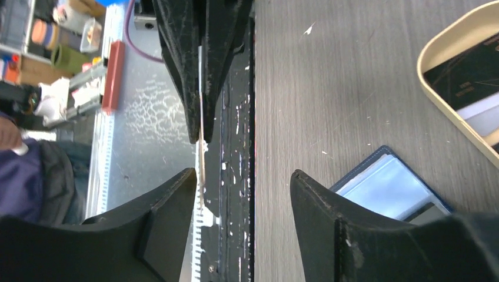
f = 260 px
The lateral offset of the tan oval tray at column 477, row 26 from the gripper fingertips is 23.3 centimetres to the right.
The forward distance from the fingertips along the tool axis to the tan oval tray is 16.8 centimetres.
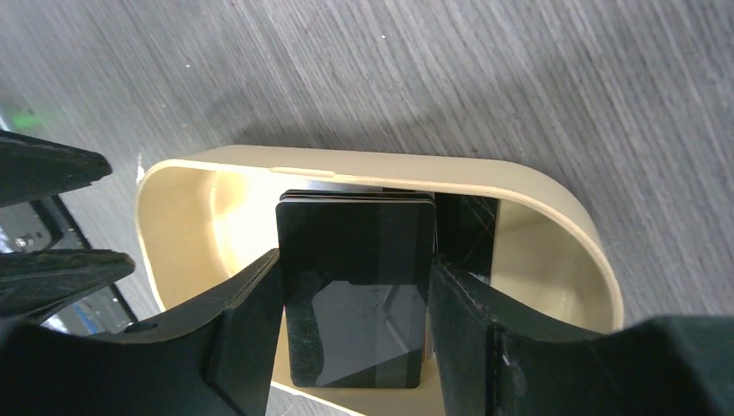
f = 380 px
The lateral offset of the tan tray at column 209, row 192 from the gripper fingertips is 7.8 centimetres to the left.
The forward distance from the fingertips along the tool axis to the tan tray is 5.5 centimetres.
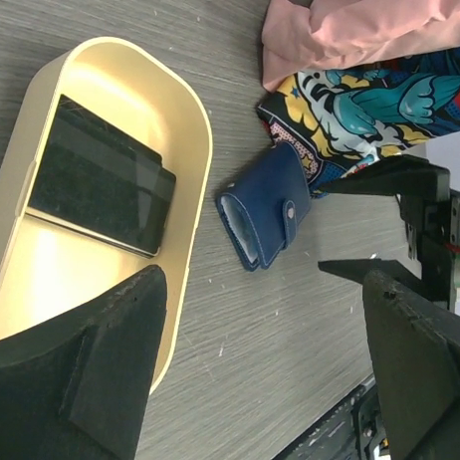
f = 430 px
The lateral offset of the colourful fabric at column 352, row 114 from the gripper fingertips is 8.9 centimetres to the right.
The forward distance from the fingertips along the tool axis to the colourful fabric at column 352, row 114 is 29.1 centimetres.
